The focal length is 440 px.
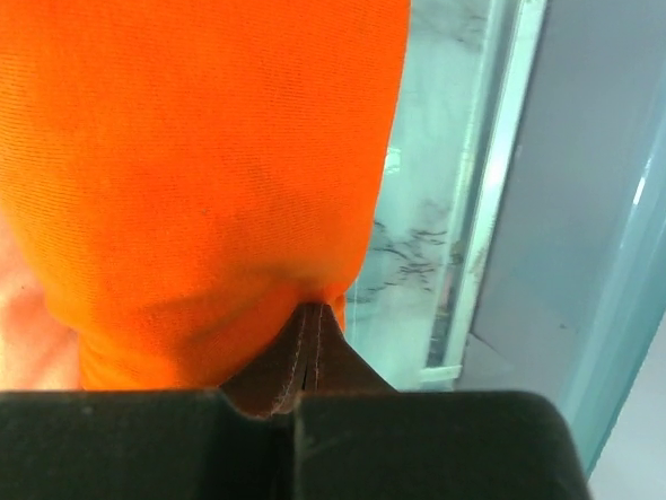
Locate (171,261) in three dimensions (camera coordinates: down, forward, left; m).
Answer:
(0.003, 0.116, 0.042)

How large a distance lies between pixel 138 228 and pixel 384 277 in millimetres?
99

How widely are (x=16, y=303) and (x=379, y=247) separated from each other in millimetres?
120

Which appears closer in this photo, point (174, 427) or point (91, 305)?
point (174, 427)

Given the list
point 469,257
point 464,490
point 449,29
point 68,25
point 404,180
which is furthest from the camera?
point 469,257

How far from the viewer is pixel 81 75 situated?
0.10m

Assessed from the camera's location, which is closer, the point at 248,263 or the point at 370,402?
the point at 370,402

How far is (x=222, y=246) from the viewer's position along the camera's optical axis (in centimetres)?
11.8

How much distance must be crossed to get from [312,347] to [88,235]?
0.06 metres

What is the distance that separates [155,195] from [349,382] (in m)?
0.07

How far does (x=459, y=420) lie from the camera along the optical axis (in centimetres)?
3.2

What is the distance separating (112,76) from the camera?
0.10 m

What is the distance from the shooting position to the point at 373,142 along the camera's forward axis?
0.13 m

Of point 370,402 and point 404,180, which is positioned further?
point 404,180

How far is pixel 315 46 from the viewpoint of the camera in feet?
0.36

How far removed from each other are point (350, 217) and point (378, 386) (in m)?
0.07

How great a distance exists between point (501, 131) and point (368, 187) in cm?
6.8

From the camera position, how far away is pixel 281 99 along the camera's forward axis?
112 mm

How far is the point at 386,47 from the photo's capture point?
118 mm

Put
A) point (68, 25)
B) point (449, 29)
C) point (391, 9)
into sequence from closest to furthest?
point (68, 25) < point (391, 9) < point (449, 29)

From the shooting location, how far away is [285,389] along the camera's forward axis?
0.259 feet

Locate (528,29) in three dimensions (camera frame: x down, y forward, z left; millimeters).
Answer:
(-76, 152, -68)

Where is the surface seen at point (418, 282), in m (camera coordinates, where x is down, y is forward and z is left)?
(0.014, 0.187, -0.036)
